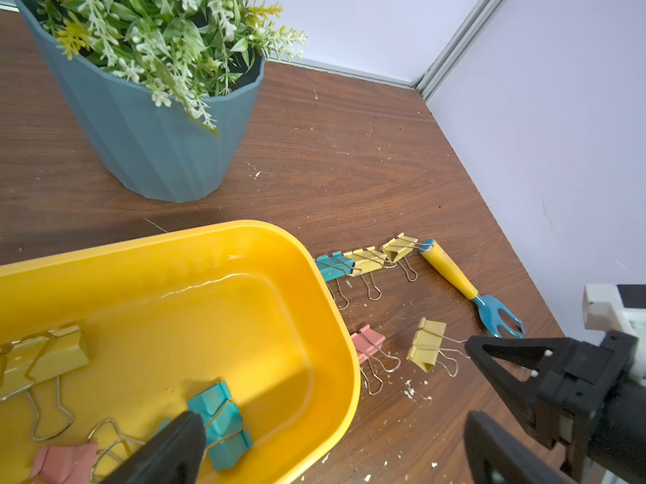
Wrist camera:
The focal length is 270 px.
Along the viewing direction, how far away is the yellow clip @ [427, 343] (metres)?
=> 0.285 m
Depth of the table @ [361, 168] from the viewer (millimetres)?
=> 412 mm
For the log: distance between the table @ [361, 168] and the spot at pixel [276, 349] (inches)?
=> 10.9 in
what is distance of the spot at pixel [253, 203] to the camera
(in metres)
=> 0.303 m
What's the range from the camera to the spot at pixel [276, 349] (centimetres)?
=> 23.9 cm
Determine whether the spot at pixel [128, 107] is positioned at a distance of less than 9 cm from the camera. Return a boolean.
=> False
